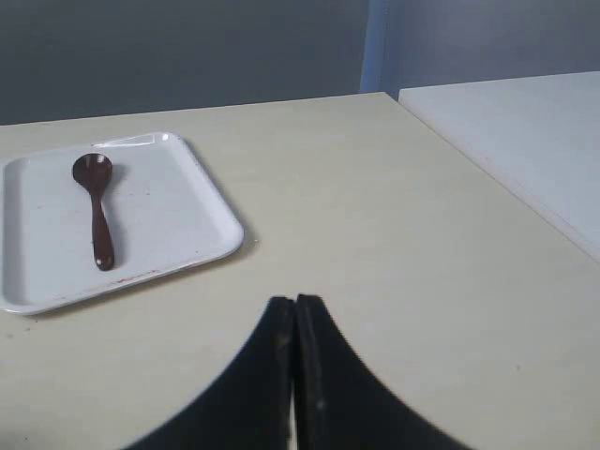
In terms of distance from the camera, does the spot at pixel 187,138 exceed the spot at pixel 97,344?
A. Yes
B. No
A. Yes
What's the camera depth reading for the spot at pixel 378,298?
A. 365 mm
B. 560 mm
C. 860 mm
A. 365 mm
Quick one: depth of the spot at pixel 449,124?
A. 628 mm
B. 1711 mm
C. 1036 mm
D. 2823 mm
A. 628 mm
